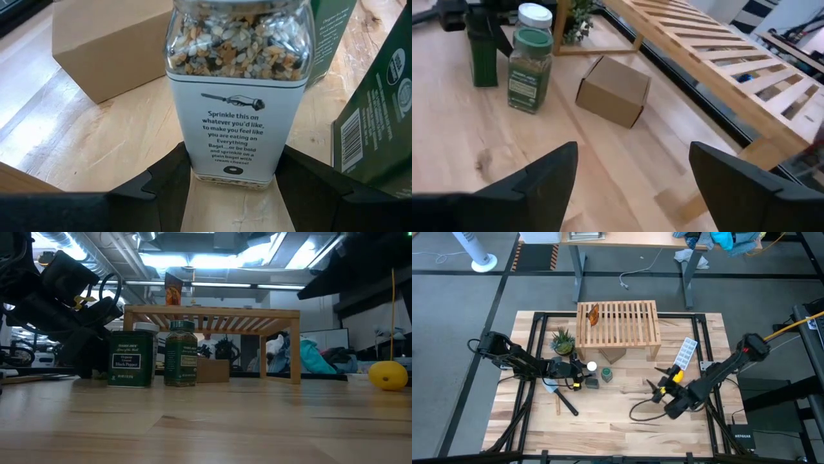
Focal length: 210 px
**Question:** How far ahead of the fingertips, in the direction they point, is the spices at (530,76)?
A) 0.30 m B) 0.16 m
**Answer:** B

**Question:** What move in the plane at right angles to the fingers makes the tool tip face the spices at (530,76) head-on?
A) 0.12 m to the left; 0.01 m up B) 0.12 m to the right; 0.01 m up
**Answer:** A

